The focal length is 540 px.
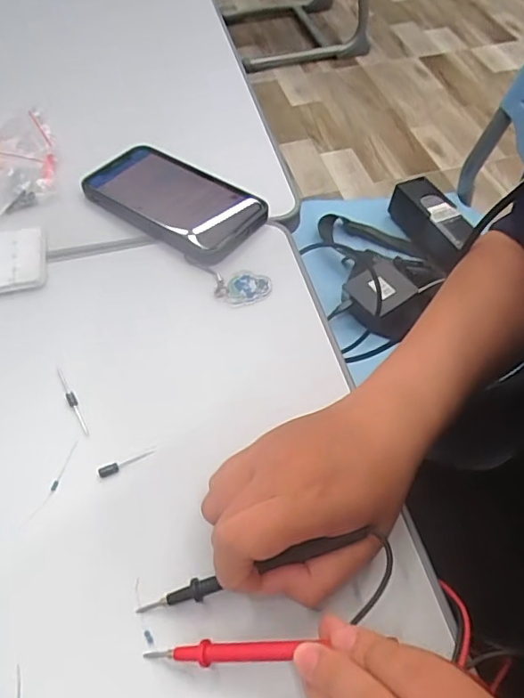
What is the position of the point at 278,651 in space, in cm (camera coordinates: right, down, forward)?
(0.7, 13.4, 24.0)

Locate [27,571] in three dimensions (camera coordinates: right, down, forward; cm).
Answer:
(-12.3, 11.7, 28.4)

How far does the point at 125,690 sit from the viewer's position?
254 millimetres

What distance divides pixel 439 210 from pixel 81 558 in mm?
672

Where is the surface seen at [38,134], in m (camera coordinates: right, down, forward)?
(-0.196, -0.188, 0.474)

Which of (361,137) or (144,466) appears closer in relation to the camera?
(144,466)

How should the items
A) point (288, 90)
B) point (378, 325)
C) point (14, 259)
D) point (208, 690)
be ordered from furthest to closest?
point (288, 90) > point (378, 325) > point (14, 259) > point (208, 690)

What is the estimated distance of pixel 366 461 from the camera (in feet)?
0.861

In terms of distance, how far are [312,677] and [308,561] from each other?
0.051m

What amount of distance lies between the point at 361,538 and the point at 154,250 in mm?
262

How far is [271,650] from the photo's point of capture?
241 mm

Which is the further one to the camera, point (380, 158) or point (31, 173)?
point (380, 158)

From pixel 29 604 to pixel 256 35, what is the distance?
5.665ft

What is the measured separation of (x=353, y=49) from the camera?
59.01 inches

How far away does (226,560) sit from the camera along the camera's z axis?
232 millimetres

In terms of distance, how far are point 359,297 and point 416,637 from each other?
0.474m

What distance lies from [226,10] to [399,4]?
1.817 feet

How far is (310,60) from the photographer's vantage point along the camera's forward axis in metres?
1.564

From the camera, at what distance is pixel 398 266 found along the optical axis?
0.737 metres

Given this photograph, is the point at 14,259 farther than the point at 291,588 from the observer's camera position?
Yes

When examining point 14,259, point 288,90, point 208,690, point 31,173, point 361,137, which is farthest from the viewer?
point 288,90

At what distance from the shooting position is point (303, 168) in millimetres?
1379

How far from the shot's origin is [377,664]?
202 mm
